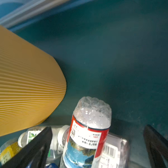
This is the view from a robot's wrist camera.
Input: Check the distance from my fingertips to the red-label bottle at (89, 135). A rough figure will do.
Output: 0.04 meters.
